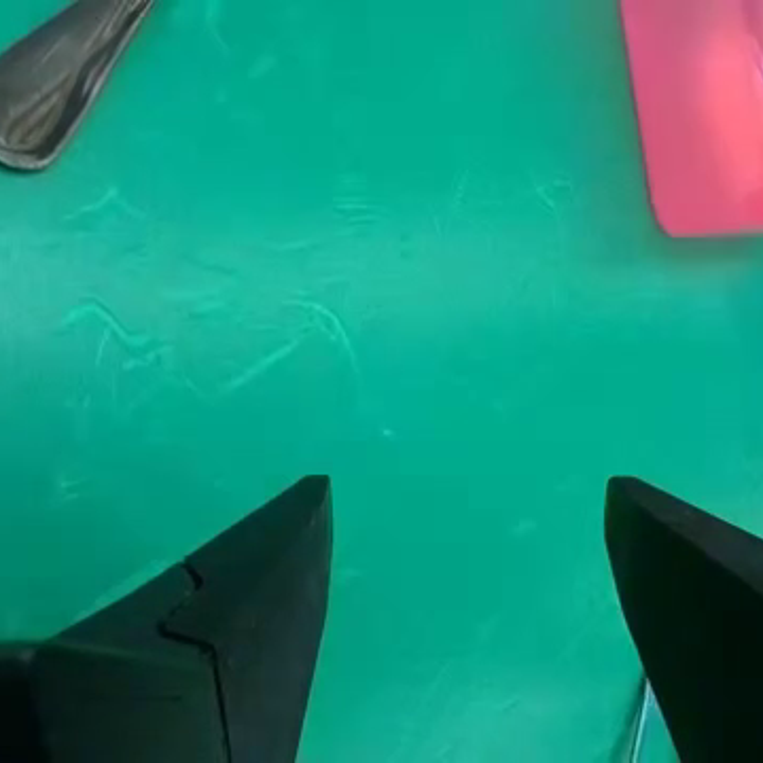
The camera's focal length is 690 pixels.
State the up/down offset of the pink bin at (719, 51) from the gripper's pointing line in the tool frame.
up by 93 mm
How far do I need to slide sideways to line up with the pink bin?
right by 130 mm
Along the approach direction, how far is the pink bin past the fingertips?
245 mm
